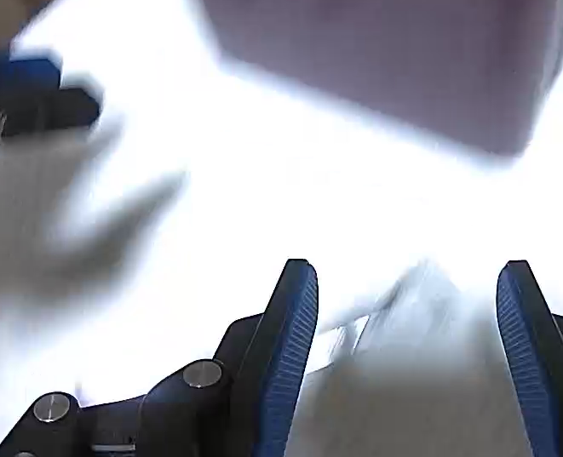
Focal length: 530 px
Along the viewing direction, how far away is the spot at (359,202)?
21.9 centimetres
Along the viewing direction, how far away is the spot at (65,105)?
16.0 centimetres
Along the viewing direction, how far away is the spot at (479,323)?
18.1 centimetres
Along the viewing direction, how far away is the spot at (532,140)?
21.1 centimetres
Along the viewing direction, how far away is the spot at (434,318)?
18.7 centimetres
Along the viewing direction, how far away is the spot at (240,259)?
22.0 centimetres
